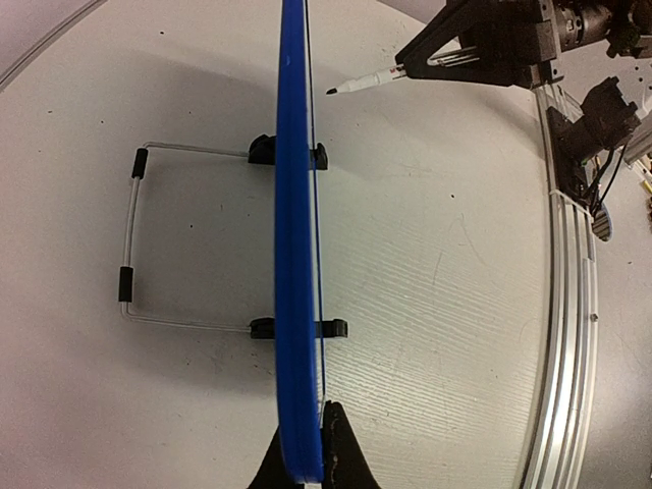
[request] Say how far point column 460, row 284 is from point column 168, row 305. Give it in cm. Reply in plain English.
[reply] The real-world distance between point column 460, row 284 and point column 168, row 305 is approximately 26.6 centimetres.
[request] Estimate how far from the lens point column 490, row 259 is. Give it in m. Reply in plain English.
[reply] Point column 490, row 259 sits 0.343 metres from the camera.
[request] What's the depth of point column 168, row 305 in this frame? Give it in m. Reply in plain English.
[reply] Point column 168, row 305 lies at roughly 0.246 metres from the camera.
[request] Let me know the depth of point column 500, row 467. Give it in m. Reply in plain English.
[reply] The range from the camera to point column 500, row 467 is 0.256 metres.
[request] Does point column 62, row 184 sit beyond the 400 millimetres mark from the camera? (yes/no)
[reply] no
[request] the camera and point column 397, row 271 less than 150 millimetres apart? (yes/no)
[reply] no
